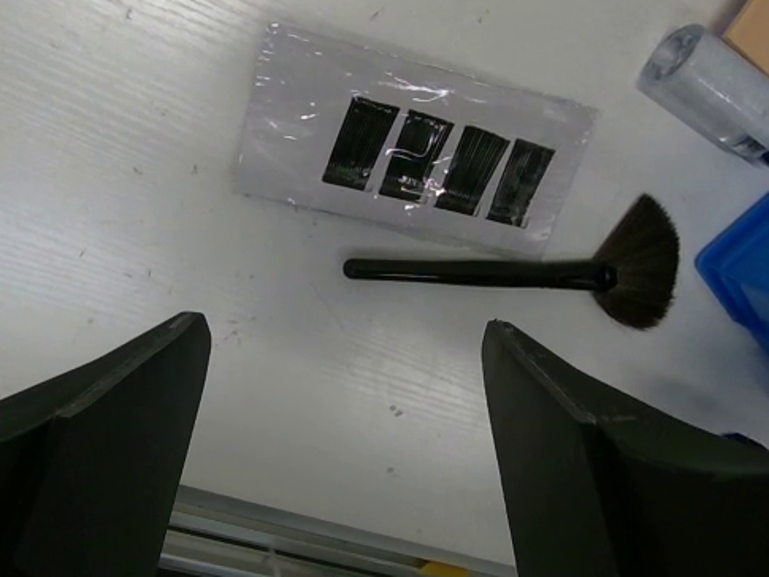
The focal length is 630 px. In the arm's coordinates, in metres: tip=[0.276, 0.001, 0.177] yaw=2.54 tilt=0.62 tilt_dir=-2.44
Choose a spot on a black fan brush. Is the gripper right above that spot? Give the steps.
Black fan brush: pixel (628, 278)
Going straight down, the gripper lands at: (291, 201)
Offset right in the picture ~ 0.185 m
Offset up in the picture ~ -0.047 m
Picture right, in the arm's axes = (cos(yaw), sin(yaw)) = (cos(2.54), sin(2.54)) = (-0.824, 0.566)
Picture up, in the arm's axes = (-sin(yaw), cos(yaw)) = (-0.566, -0.824)
Move = offset right * picture right + offset up * picture up = 0.185 * (-0.824, 0.566) + (-0.047) * (-0.566, -0.824) = (-0.126, 0.143) m
Target = tip + move = (0.276, 0.001) + (-0.126, 0.143) = (0.150, 0.144) m
Distance to move = sqrt((-0.126)**2 + 0.143**2) = 0.191 m
Lined up (within 0.02 m)? 0.191 >= 0.02, so no
